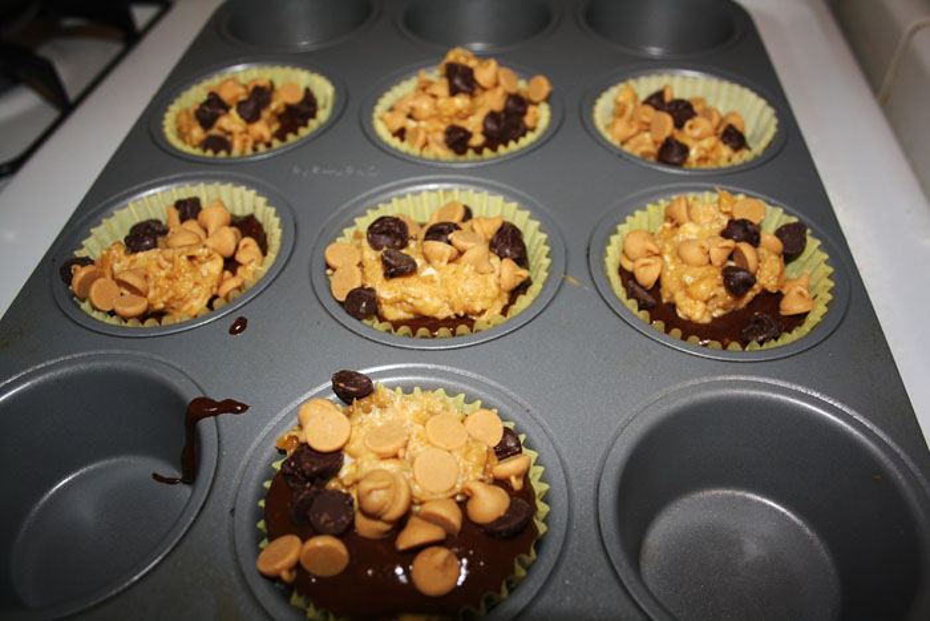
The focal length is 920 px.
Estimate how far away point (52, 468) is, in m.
0.255
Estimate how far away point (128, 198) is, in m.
0.289
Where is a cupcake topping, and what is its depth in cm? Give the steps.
Location: (675, 129)
Edge pixels: (613, 116), (745, 144)
Size in the image = sqrt((745 - 613)**2 + (144 - 116)**2) = 135 px
Physical size ~ 4.6 cm
Depth = focal length * physical size / size in the image = 920 * 4.6 / 135 = 31.3 cm
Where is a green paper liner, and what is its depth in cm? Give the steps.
Location: (768, 224)
Edge pixels: (606, 248), (832, 287)
Size in the image = sqrt((832 - 606)**2 + (287 - 248)**2) = 229 px
Physical size ~ 6.7 cm
Depth = focal length * physical size / size in the image = 920 * 6.7 / 229 = 26.9 cm
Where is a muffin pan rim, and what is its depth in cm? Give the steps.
Location: (696, 350)
Edge pixels: (590, 238), (845, 310)
Size in the image = sqrt((845 - 590)**2 + (310 - 238)**2) = 265 px
Physical size ~ 7.5 cm
Depth = focal length * physical size / size in the image = 920 * 7.5 / 265 = 26.0 cm
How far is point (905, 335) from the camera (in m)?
0.242
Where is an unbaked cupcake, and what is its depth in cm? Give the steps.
Location: (720, 270)
Edge pixels: (606, 249), (829, 291)
Size in the image = sqrt((829 - 606)**2 + (291 - 249)**2) = 227 px
Physical size ~ 6.5 cm
Depth = focal length * physical size / size in the image = 920 * 6.5 / 227 = 26.3 cm
